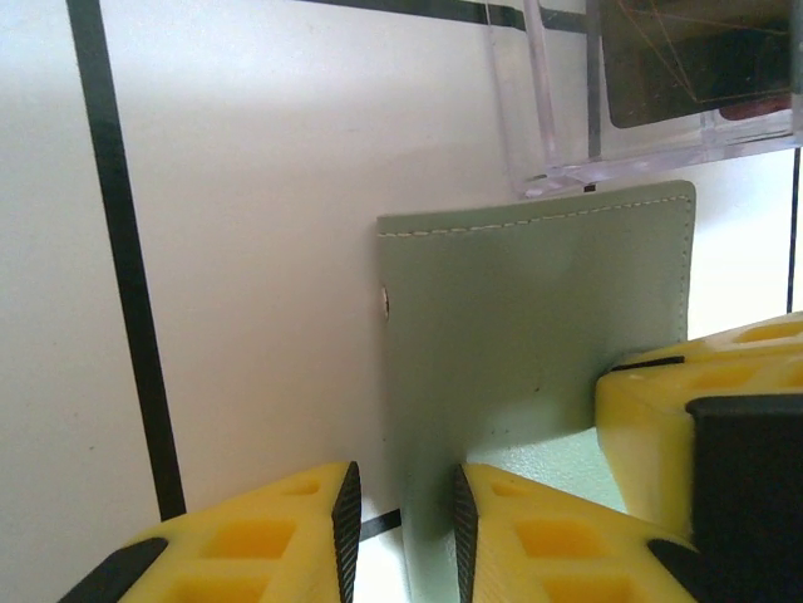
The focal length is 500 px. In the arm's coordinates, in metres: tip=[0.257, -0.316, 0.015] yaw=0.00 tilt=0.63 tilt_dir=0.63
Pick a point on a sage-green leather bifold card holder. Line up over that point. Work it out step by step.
Sage-green leather bifold card holder: pixel (517, 300)
Going straight down, the gripper lands at: (406, 485)
Gap right in the image: about 0.018 m
Gap up in the image: about 0.035 m
Image right, in the arm's axes = (cos(yaw), sin(yaw)) = (cos(0.00), sin(0.00)) = (1.000, 0.000)
Image up, in the arm's axes = (-sin(yaw), cos(yaw)) = (0.000, 1.000)
Move = gap right * image right + gap up * image up = 0.018 * (1.000, 0.000) + 0.035 * (0.000, 1.000) = (0.018, 0.035) m
New position = tip + move = (0.257, -0.316) + (0.018, 0.035) = (0.275, -0.281) m
Length of the move = sqrt(0.018^2 + 0.035^2) = 0.039 m
Lined up to begin with (within 0.02 m)? 0.039 >= 0.02, so no
